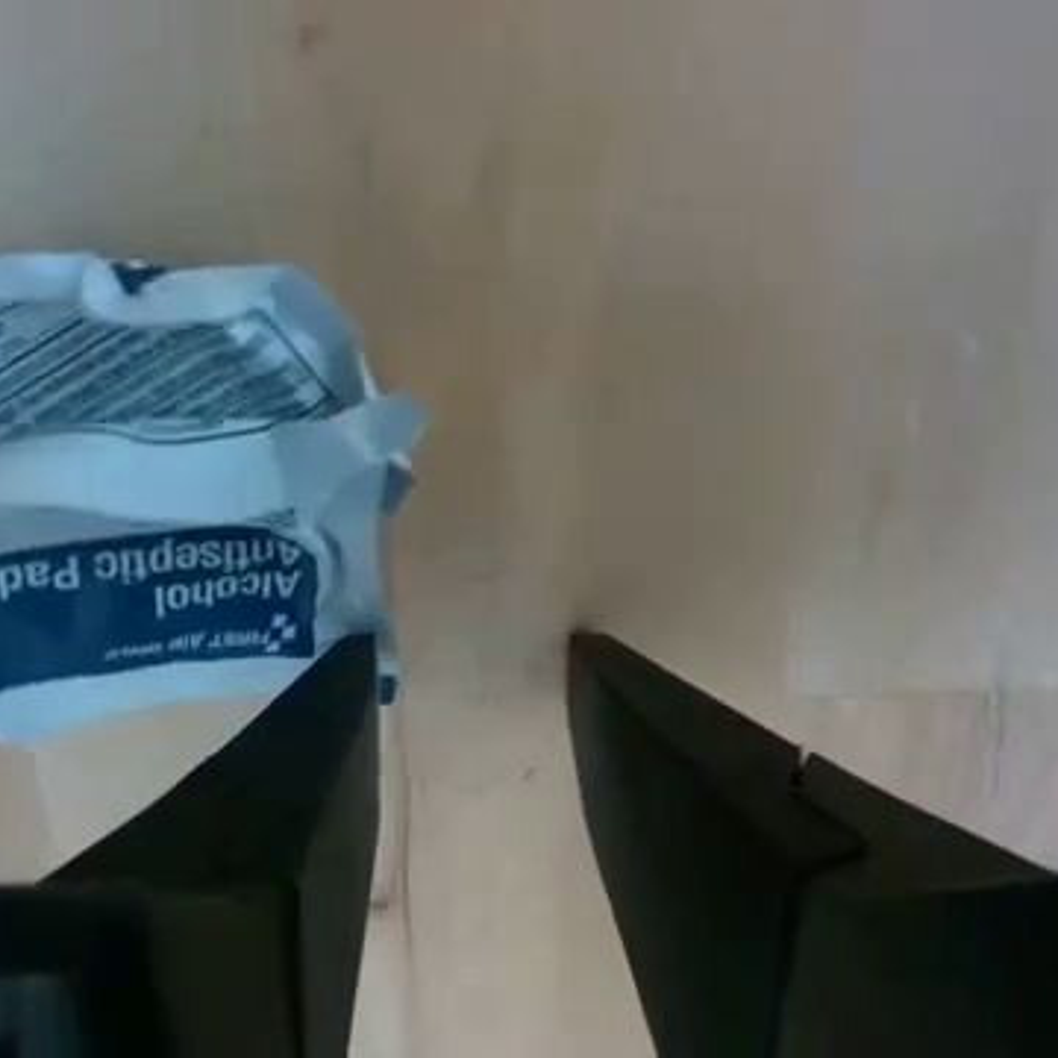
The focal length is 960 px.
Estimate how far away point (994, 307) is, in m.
0.091
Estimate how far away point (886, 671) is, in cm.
10.8
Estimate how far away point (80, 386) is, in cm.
8.3
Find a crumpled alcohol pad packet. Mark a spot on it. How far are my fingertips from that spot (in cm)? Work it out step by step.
Where the fingertips would meet: at (500, 689), depth ≈ 10.9 cm
Crumpled alcohol pad packet: at (104, 486), depth ≈ 8.7 cm
Forward = object depth - fingertip depth = 8.7 - 10.9 = -2.2 cm
Right of the fingertips ≈ -3.8 cm
Down from the fingertips ≈ -2.2 cm
Straight-line distance = √(forward² + right² + down²) = √((-2.2)² + (-3.8)² + (-2.2)²) = 4.9 cm
